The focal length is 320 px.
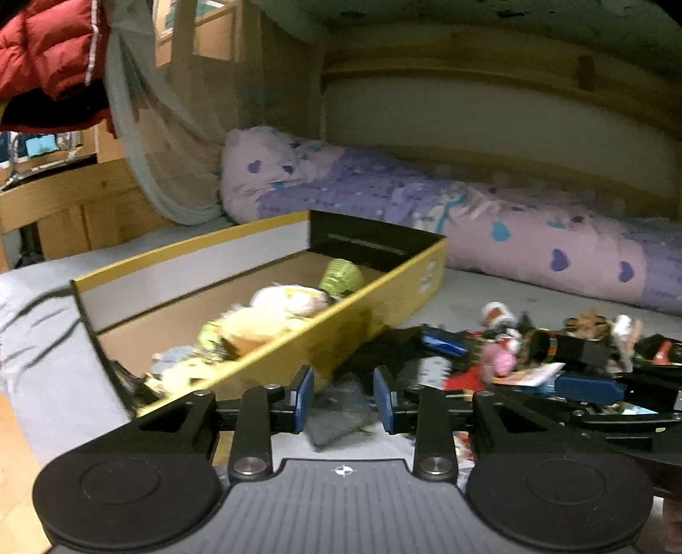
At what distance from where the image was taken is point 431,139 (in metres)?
1.32

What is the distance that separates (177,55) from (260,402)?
988 mm

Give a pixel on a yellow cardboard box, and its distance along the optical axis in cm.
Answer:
(299,341), 26.2 cm

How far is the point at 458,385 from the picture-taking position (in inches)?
10.78

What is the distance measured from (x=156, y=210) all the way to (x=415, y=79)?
1227 millimetres

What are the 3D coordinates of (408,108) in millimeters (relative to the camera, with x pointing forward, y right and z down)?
(1276, 295, -879)

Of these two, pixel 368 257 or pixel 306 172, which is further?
pixel 306 172

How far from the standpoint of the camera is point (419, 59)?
3.660 feet

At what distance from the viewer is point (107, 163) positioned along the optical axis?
1.762 ft

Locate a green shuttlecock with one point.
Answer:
(341,275)

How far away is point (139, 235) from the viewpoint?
68.5 centimetres

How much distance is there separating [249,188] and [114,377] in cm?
78.3

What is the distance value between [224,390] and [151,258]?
0.35 metres

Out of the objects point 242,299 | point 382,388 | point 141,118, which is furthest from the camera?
point 141,118

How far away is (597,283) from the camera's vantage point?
19.45 inches

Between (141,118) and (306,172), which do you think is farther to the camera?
(306,172)

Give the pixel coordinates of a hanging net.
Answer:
(171, 141)

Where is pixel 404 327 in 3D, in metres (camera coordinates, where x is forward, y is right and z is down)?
(0.451, 0.085, 0.044)

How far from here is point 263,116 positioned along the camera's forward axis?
101.2 cm

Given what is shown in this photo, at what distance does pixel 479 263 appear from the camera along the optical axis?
1.987ft
